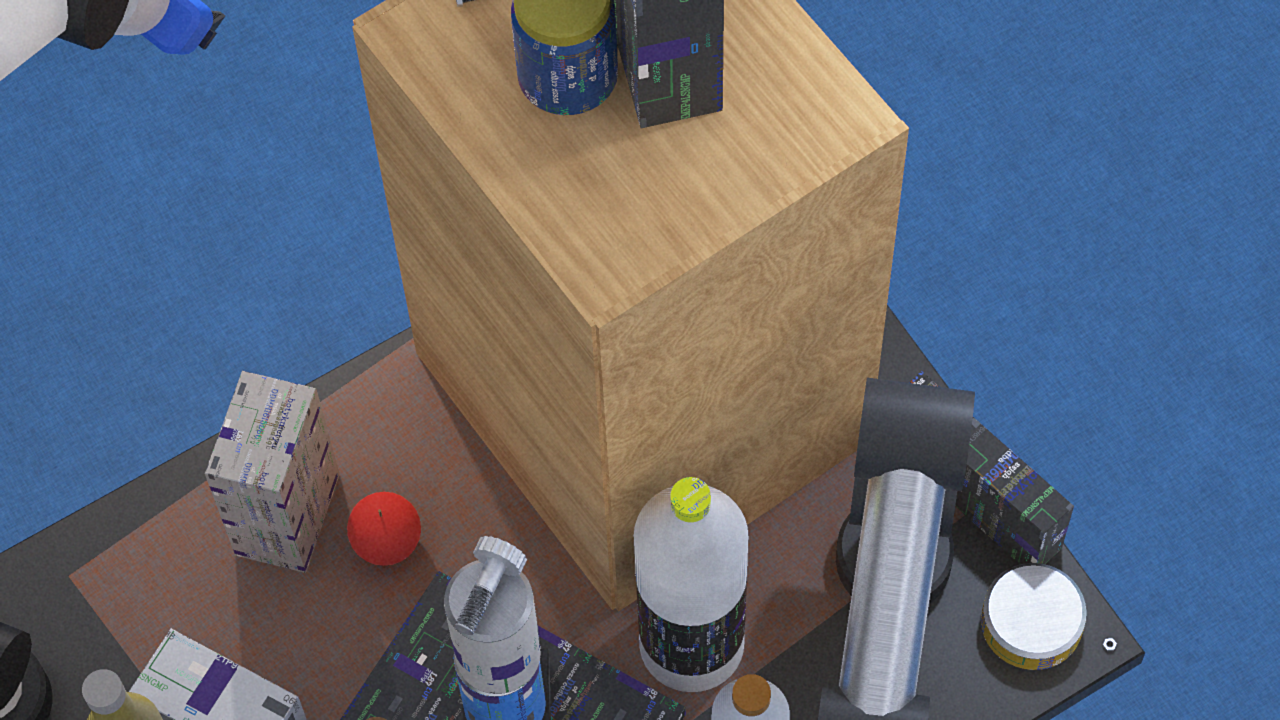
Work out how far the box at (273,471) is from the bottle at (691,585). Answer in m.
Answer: About 0.36 metres, straight-line.
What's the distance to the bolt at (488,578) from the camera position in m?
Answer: That's 2.17 metres.
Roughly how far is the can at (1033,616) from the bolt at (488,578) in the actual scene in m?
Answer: It comes to 0.52 metres.
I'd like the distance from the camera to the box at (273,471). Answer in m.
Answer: It's about 2.37 metres away.
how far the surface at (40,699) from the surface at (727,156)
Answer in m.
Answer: Around 0.79 metres.
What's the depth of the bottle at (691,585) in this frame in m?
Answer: That's 2.25 metres.
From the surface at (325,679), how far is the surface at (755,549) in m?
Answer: ~0.38 metres
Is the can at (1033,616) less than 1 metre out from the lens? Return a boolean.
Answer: False
